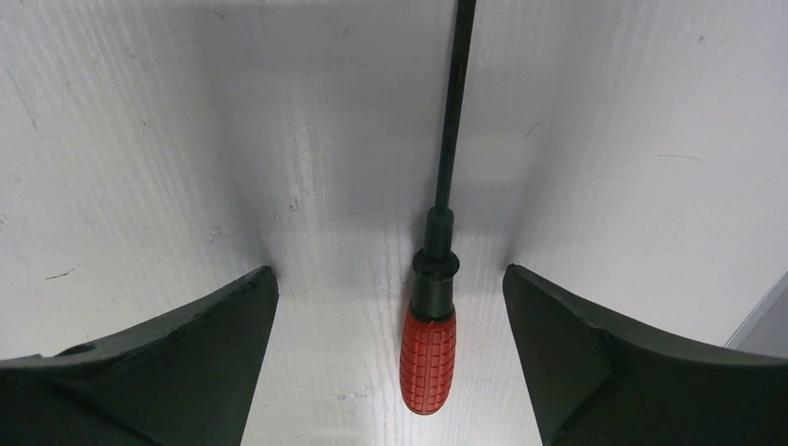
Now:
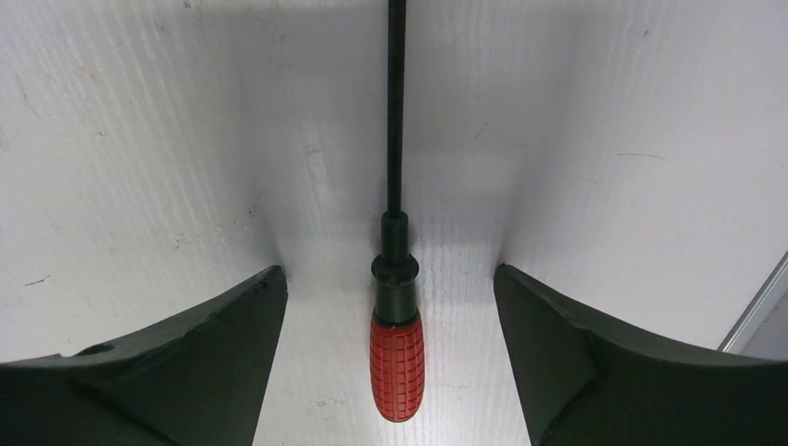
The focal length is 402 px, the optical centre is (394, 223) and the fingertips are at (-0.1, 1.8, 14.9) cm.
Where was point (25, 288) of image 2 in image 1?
[46, 282]
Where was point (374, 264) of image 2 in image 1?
[415, 259]
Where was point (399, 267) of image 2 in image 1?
[442, 264]
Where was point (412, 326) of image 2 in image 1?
[448, 321]
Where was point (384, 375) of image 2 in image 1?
[417, 369]
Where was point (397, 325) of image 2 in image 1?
[435, 320]
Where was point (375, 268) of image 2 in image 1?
[418, 264]
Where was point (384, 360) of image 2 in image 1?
[419, 354]
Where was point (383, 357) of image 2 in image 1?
[418, 351]
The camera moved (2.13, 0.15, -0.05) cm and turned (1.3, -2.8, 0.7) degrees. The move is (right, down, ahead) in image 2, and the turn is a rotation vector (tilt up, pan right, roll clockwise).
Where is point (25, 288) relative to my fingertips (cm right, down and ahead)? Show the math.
Same point in image 1: (46, 282)
Lens distortion: small
Corrected for the turn = (46, 282) rotated by (-1.3, 2.8, -0.7) degrees = (79, 293)
Parallax in x = 79 - 25 = 54 px
Pixels from centre = 79 - 394 = -315 px
Depth = (focal length × move right - pixels from centre × move ahead) / parallax = (402 × 2.13 - (-315) × (-0.05)) / 54 = (856.26 - 15.75) / 54 = 840.51 / 54 = 15.6 cm
Right of the camera ≈ -14.5 cm
Down from the camera ≈ 2.6 cm
From the fingertips = (right, down, depth) - fingertips = (-14.5, 2.6, 15.6) - (-0.1, 1.8, 14.9) = (-14.4, 0.8, 0.7) cm
Between the fingers? no
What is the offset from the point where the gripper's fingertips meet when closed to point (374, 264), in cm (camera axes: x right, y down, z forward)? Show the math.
Same point in image 1: (415, 259)
Lens distortion: small
Corrected for the turn = (415, 259) rotated by (-1.3, 2.8, -0.7) degrees = (435, 268)
Parallax in x = 435 - 374 = 61 px
Pixels from centre = 435 - 394 = 41 px
Depth = (focal length × move right - pixels from centre × move ahead) / parallax = (402 × 2.13 - 41 × (-0.05)) / 61 = (856.26 - (-2.05)) / 61 = 858.31 / 61 = 14.1 cm
Right of the camera = (x - centre x) × depth / focal length = (374 - 394) × 14.1 / 402 = -0.7 cm
Down from the camera = (y - centre y) × depth / focal length = (264 - 223) × 14.1 / 402 = 1.4 cm
From the fingertips = (right, down, depth) - fingertips = (-0.7, 1.4, 14.1) - (-0.1, 1.8, 14.9) = (-0.6, -0.4, -0.8) cm
Between the fingers? yes
